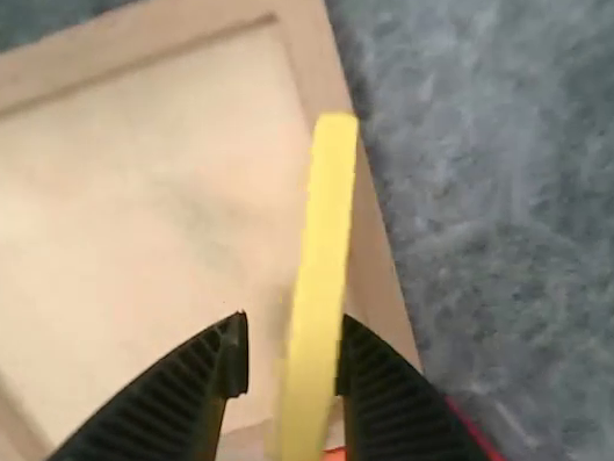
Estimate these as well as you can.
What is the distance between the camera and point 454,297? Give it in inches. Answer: About 6.0 in
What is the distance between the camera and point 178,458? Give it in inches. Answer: About 3.3 in
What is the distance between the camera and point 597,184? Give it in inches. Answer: About 5.6 in
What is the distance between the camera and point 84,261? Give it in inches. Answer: About 5.2 in
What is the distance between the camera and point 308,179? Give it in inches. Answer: About 5.2 in
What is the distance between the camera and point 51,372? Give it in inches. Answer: About 5.6 in
